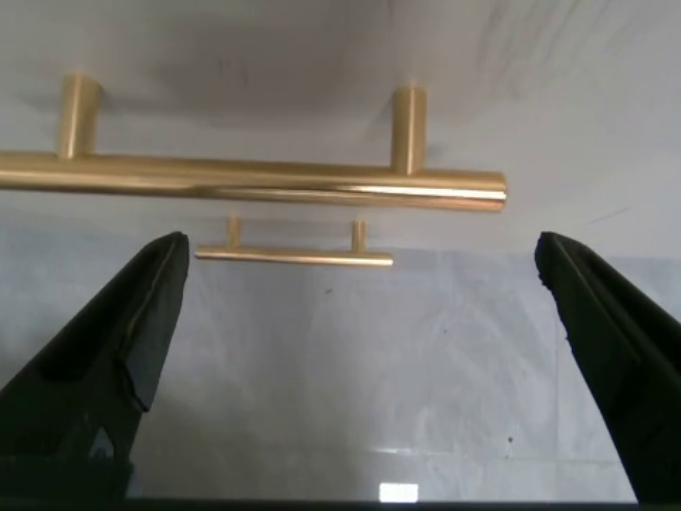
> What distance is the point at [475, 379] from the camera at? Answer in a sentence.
From the lens, the point at [475, 379] is about 21.4 in away.
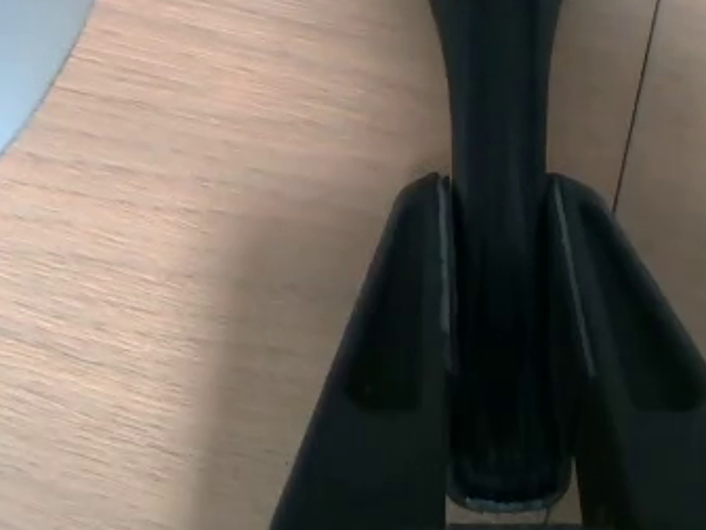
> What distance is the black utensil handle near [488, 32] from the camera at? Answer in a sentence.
From the lens, the black utensil handle near [488, 32] is about 4.7 in away.
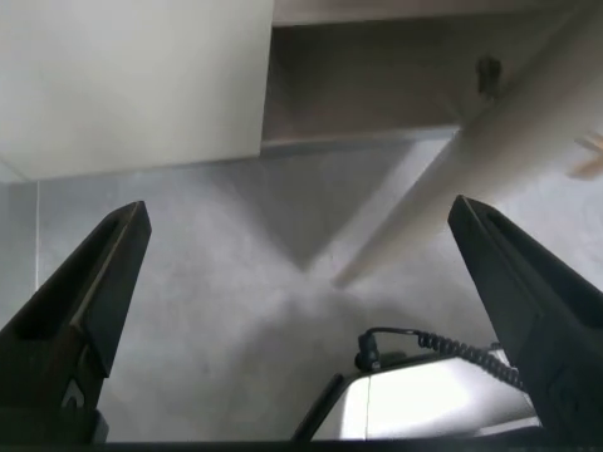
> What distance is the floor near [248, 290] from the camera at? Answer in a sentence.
From the lens, the floor near [248, 290] is about 29.1 in away.
